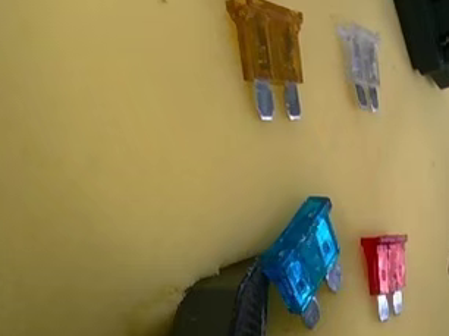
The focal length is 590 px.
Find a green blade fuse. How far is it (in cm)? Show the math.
Pixel: (267, 27)
Edges: (264, 0), (264, 119)
Apparent size = 119 − 0 = 119 px
Real size ≈ 2.2 cm
Depth = focal length × real size ÷ apparent size = 590 × 2.2 ÷ 119 = 10.9 cm
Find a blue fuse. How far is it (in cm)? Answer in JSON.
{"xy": [303, 254], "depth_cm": 10.2}
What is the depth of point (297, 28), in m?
0.118
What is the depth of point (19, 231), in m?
0.063
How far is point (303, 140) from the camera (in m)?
0.123
